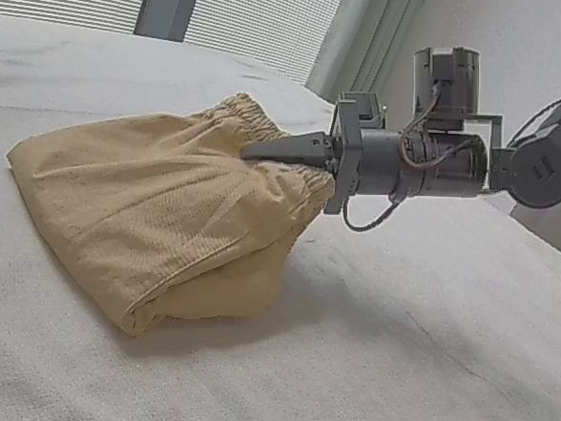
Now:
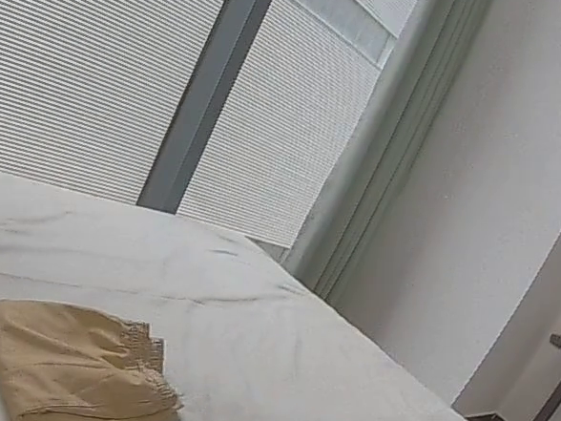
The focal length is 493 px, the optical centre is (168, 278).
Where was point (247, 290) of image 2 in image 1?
[295, 115]
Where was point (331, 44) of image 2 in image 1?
out of view
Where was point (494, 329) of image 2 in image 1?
hidden
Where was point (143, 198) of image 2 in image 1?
[141, 28]
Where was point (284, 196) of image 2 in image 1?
[300, 13]
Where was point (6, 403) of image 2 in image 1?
[91, 297]
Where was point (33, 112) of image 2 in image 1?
out of view
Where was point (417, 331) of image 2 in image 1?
hidden
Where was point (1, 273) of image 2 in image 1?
[11, 108]
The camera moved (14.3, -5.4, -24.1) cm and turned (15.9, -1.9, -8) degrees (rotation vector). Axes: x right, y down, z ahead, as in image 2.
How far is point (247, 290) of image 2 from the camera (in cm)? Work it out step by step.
Same point in image 1: (295, 115)
Lens distortion: too large to triangulate
Estimated depth ≈ 135.3 cm
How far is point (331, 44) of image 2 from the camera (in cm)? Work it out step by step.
Same point in image 1: out of view, so can't triangulate
Estimated depth ≈ 181.8 cm
